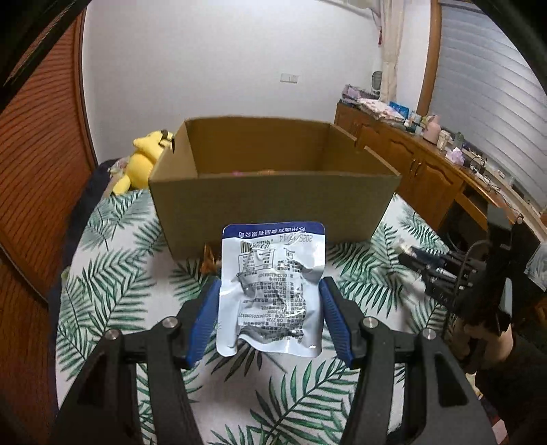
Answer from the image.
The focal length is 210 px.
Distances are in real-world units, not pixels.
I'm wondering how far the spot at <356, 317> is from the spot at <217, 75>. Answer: Approximately 78.8 inches.
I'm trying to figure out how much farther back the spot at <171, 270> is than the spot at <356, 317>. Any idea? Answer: Approximately 6.4 inches.
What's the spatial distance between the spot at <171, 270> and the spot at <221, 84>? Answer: Approximately 73.6 inches.
